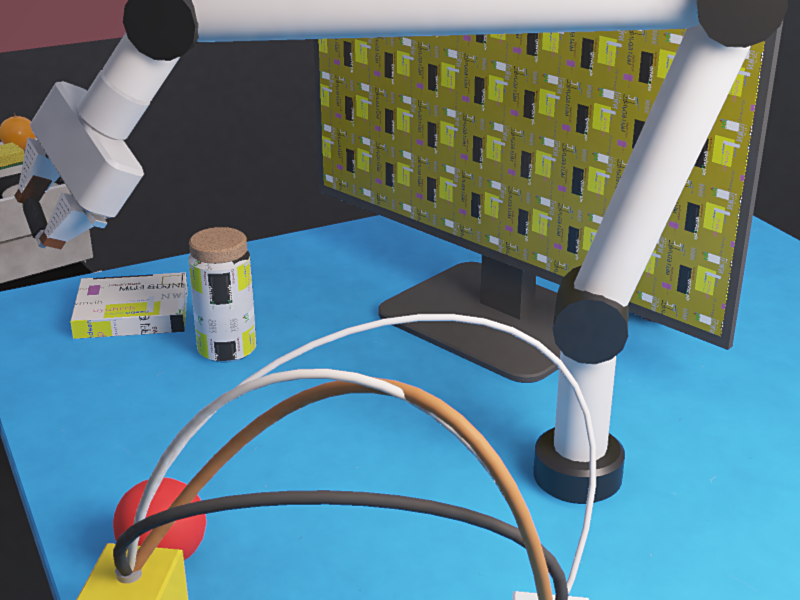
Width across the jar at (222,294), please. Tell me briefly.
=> roughly 2.4 in
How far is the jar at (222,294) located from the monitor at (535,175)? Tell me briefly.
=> Around 12.9 in, point to point.
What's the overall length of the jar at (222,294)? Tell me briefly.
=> close to 5.4 in
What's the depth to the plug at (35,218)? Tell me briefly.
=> The plug at (35,218) sits about 38.5 in away.
